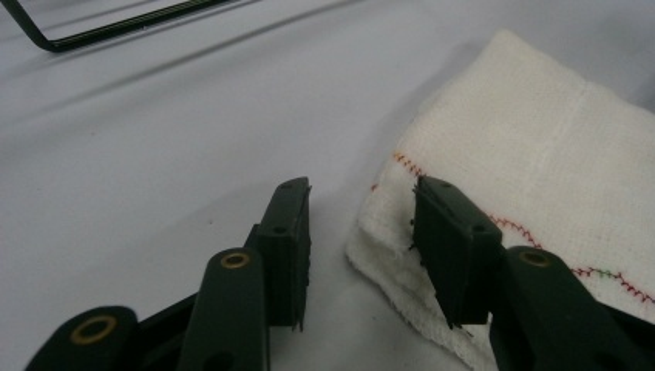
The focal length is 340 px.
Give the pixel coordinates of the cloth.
(402, 232)
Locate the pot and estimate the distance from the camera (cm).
Not in frame
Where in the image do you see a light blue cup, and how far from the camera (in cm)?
No light blue cup in view
